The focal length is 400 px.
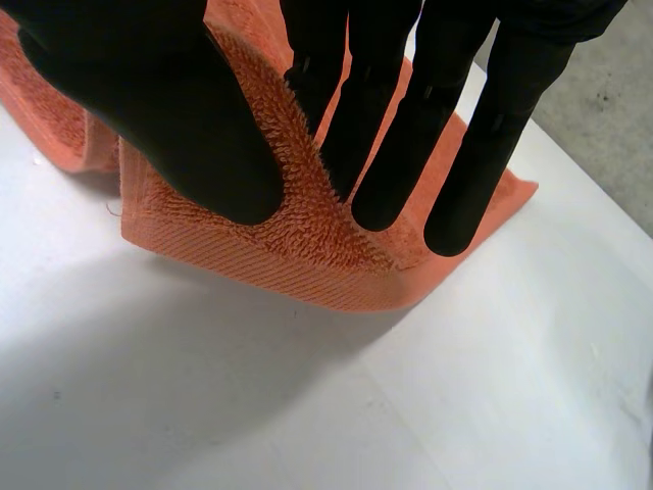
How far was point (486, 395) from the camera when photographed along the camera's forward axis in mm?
196

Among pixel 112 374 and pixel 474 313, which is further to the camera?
pixel 474 313

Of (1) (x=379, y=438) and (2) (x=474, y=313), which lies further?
(2) (x=474, y=313)

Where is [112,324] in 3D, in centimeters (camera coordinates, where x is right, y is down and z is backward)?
(-7.2, 2.8, -13.7)

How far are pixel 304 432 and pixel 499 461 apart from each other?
9.7cm

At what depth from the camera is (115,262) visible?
5.79 inches

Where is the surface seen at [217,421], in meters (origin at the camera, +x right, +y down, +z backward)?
(-0.036, 0.061, -0.136)

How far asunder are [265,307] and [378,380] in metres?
0.057

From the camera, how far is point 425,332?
0.199 meters

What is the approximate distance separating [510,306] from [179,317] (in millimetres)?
193

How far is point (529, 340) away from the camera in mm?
233

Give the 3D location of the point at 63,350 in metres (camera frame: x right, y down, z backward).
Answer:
(-0.083, 0.035, -0.127)

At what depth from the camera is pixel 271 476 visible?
0.135 meters

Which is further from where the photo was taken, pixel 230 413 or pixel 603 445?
pixel 603 445

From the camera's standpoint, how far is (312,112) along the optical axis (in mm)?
132

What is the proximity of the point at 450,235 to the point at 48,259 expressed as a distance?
135 millimetres

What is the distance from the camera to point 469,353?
20.6 cm

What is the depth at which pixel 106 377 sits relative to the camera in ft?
0.421

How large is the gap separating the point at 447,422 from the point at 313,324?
0.075 meters

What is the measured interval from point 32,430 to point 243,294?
0.255 ft

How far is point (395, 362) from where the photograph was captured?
0.180m
